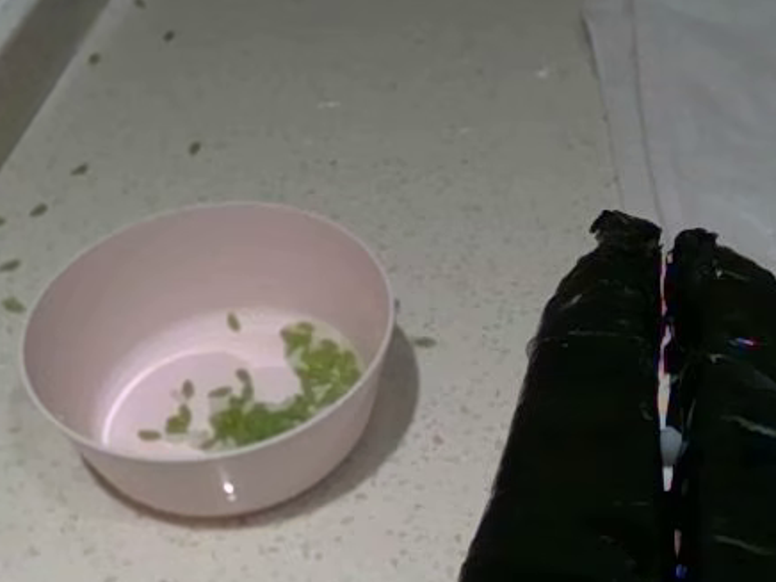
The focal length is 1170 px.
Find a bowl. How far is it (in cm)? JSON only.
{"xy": [162, 321], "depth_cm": 42.2}
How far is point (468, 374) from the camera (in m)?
0.426
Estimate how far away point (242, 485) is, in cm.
36.1
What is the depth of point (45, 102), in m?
0.534
